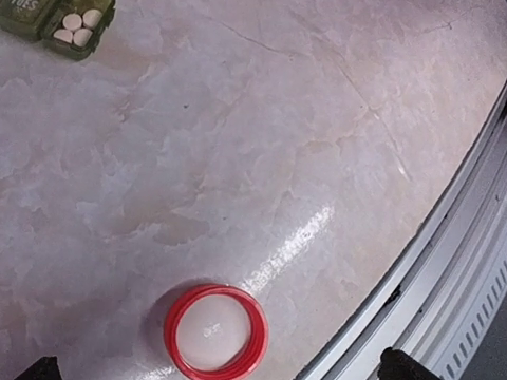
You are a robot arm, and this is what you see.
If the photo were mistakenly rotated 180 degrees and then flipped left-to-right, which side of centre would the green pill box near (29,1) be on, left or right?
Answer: left
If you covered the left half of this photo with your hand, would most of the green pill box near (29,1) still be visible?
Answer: no
